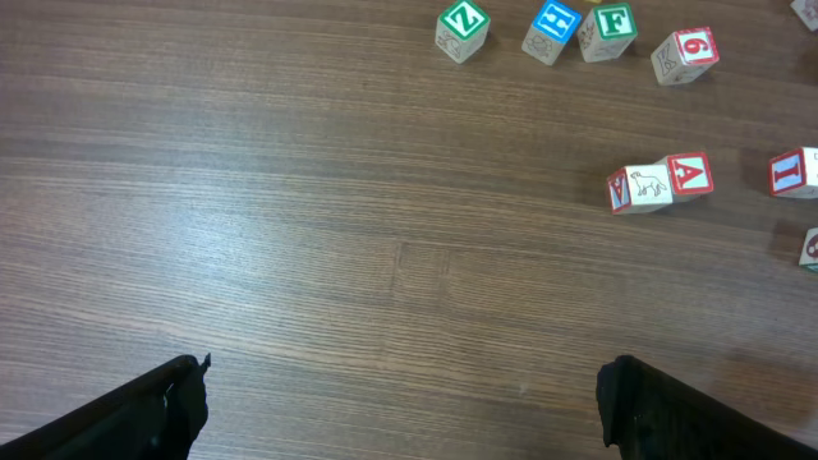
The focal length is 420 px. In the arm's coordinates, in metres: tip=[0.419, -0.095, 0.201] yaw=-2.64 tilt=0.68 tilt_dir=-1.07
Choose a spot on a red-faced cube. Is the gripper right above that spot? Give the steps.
Red-faced cube: at (794, 166)
Spot straight below the gripper: (407, 341)
Offset right in the picture ≈ 0.280 m
Offset up in the picture ≈ 0.127 m
Picture right, in the arm's axes = (cos(yaw), sin(yaw)) = (cos(-2.64), sin(-2.64)) = (-0.877, -0.481)
Picture up, in the arm's axes = (-sin(yaw), cos(yaw)) = (0.481, -0.877)
Move = offset right · picture right + offset up · picture up = 0.280 · (-0.877, -0.481) + 0.127 · (0.481, -0.877) = (-0.184, -0.246) m
Goal = tip + move = (0.419, -0.095) + (-0.184, -0.246) = (0.235, -0.341) m
Distance to move = √((-0.184)² + (-0.246)²) = 0.307 m
Lined up (within 0.02 m)? 0.307 ≥ 0.02, so no
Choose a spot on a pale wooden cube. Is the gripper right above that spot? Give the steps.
Pale wooden cube: at (640, 193)
Spot straight below the gripper: (407, 341)
Offset right in the picture ≈ 0.162 m
Offset up in the picture ≈ 0.103 m
Picture right, in the arm's axes = (cos(yaw), sin(yaw)) = (cos(-2.64), sin(-2.64)) = (-0.877, -0.481)
Picture up, in the arm's axes = (-sin(yaw), cos(yaw)) = (0.481, -0.877)
Move = offset right · picture right + offset up · picture up = 0.162 · (-0.877, -0.481) + 0.103 · (0.481, -0.877) = (-0.093, -0.168) m
Goal = tip + move = (0.419, -0.095) + (-0.093, -0.168) = (0.326, -0.263) m
Distance to move = √((-0.093)² + (-0.168)²) = 0.192 m
Lined up (within 0.02 m)? 0.192 ≥ 0.02, so no
